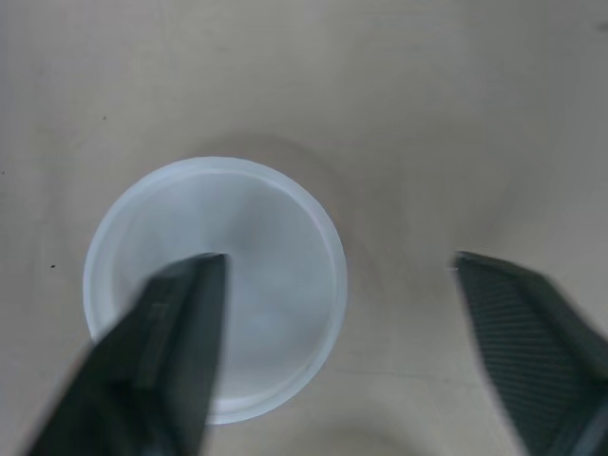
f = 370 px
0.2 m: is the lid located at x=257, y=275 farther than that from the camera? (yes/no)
No.
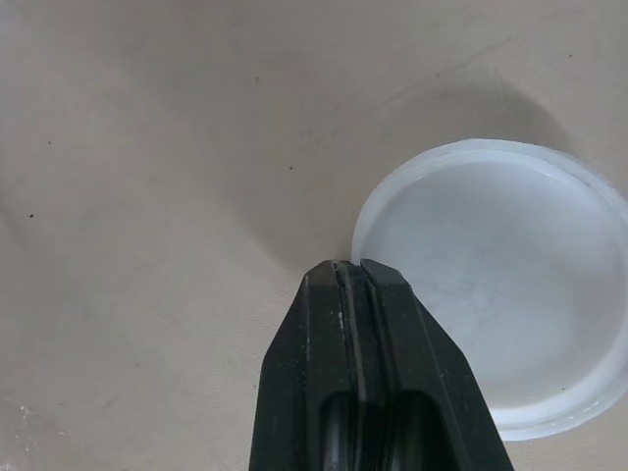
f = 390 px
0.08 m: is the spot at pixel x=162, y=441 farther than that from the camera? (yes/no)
Yes.
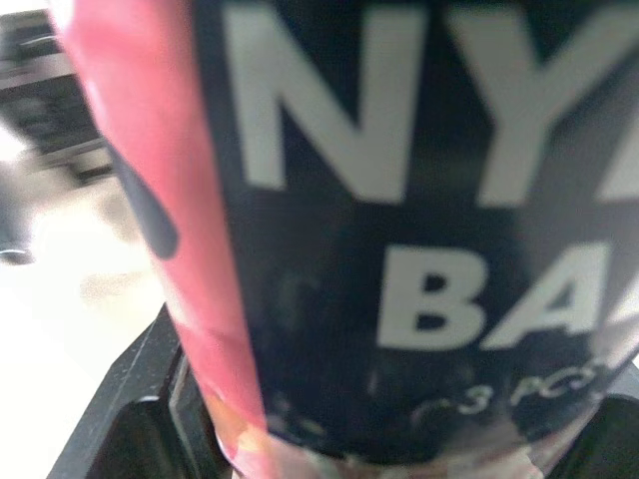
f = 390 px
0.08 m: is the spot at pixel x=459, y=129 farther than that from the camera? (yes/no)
No.
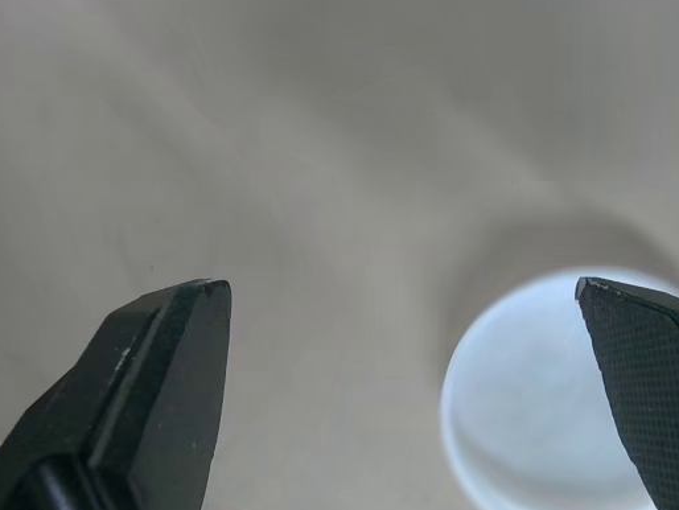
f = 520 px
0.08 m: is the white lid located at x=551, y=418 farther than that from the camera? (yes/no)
Yes.
